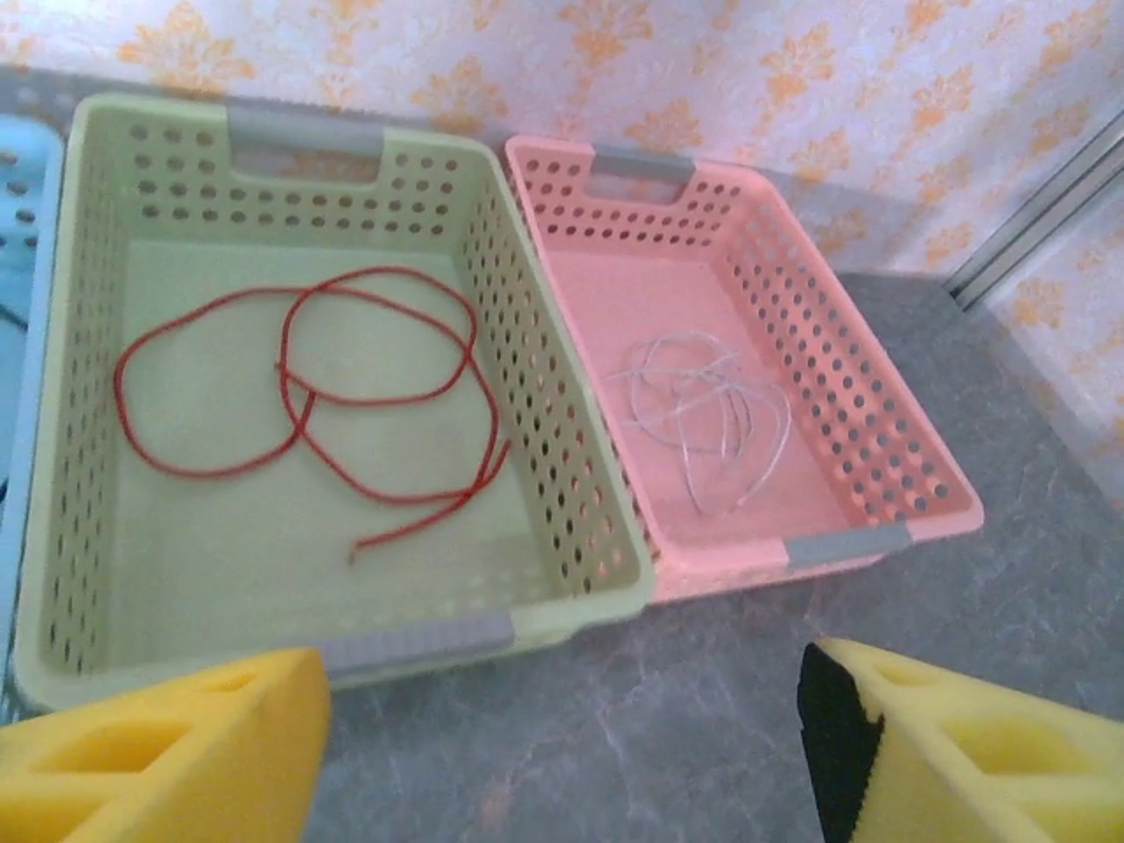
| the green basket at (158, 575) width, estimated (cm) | 21.3 |
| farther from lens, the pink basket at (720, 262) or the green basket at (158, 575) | pink basket |
